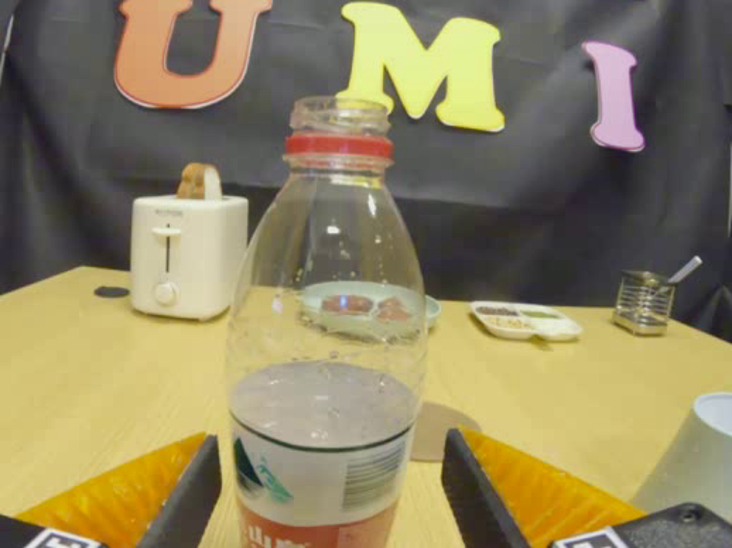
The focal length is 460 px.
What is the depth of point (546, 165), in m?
0.863
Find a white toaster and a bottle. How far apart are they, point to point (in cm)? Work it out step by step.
White toaster: pixel (187, 232), depth ≈ 55.3 cm
Bottle: pixel (325, 314), depth ≈ 12.3 cm
Offset in the image plane ≈ 18.4 cm
Depth offset = 55.3 - 12.3 = 43.0 cm
Distance = √(offset in the image plane² + depth offset²) = √(18.4² + 43.0²) = 46.8 cm
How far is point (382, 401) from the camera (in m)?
0.124
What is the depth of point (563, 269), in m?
0.898
